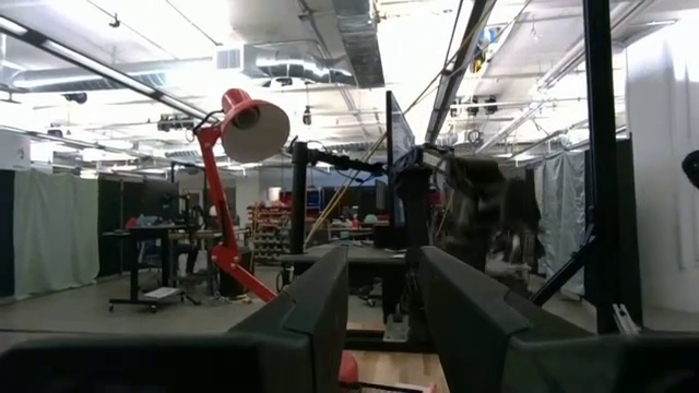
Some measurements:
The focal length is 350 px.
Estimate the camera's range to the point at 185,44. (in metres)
3.38 m
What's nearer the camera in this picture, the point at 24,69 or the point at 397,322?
The point at 397,322
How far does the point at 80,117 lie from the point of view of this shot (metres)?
4.25 m
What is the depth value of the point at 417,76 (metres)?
3.80 m
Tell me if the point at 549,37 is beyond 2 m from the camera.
Yes
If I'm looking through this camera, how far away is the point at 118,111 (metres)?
4.33 m
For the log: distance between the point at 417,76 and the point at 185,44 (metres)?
2.35 m
